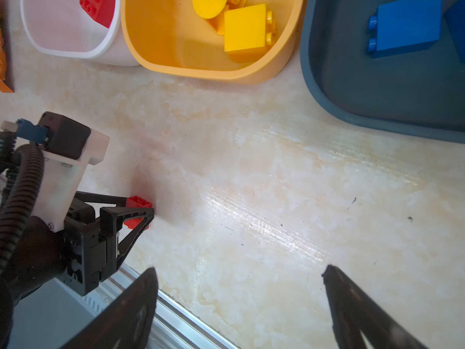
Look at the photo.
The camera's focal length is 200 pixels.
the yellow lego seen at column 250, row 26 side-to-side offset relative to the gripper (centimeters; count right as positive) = +1.1
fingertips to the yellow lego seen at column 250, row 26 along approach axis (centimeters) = 14.2
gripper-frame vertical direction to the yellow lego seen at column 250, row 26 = up
